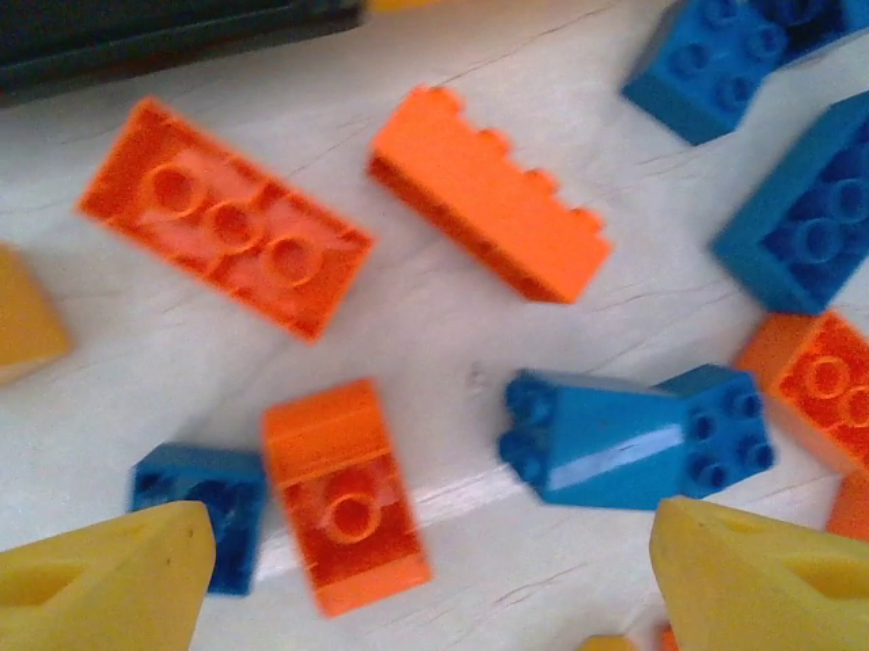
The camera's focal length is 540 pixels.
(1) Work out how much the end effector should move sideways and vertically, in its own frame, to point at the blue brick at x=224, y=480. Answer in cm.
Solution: You'd move 5.2 centimetres left and 2.2 centimetres down.
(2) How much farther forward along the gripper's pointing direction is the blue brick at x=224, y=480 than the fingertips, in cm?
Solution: Looks like 3.7 centimetres.
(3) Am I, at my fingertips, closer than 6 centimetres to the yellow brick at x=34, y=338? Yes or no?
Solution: No
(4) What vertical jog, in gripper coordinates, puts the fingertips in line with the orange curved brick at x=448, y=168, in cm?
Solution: Shift 5.1 centimetres up.
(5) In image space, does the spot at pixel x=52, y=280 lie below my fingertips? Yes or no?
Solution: No.
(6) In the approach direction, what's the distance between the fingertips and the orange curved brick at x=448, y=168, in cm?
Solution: Looks like 6.3 centimetres.
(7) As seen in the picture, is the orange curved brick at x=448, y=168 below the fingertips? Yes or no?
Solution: No.
